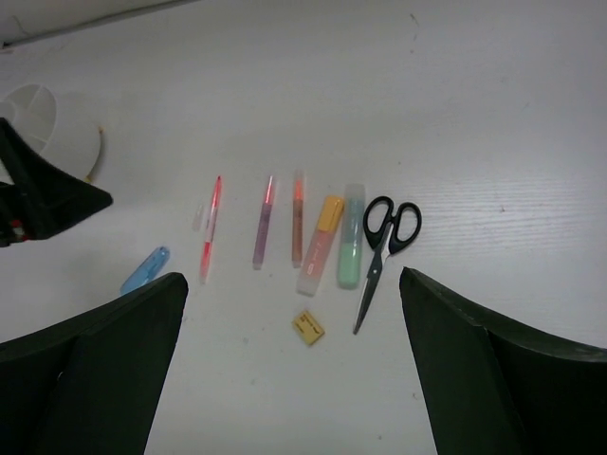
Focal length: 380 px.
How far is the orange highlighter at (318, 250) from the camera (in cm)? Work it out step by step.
Real size ~ 12.1 cm
Edges: (303, 294), (337, 196)
Apparent size = sqrt((337 - 303)**2 + (294 - 196)**2) = 104 px
Distance = focal length * real size / apparent size = 380 * 12.1 / 104 = 44.2 cm
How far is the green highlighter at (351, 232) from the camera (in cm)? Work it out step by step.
Real size ~ 12.5 cm
Edges: (347, 288), (355, 183)
Apparent size = sqrt((355 - 347)**2 + (288 - 183)**2) = 105 px
Distance = focal length * real size / apparent size = 380 * 12.5 / 105 = 45.2 cm
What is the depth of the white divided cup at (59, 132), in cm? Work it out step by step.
Real size ~ 14.8 cm
Edges: (17, 90), (92, 165)
Apparent size = sqrt((92 - 17)**2 + (165 - 90)**2) = 106 px
Distance = focal length * real size / apparent size = 380 * 14.8 / 106 = 53.1 cm
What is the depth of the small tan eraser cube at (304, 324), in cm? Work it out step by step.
Real size ~ 3.3 cm
Edges: (297, 315), (317, 339)
Apparent size = sqrt((317 - 297)**2 + (339 - 315)**2) = 31 px
Distance = focal length * real size / apparent size = 380 * 3.3 / 31 = 40.5 cm
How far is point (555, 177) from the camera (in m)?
0.391
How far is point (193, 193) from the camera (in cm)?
51.8
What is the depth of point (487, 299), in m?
0.380
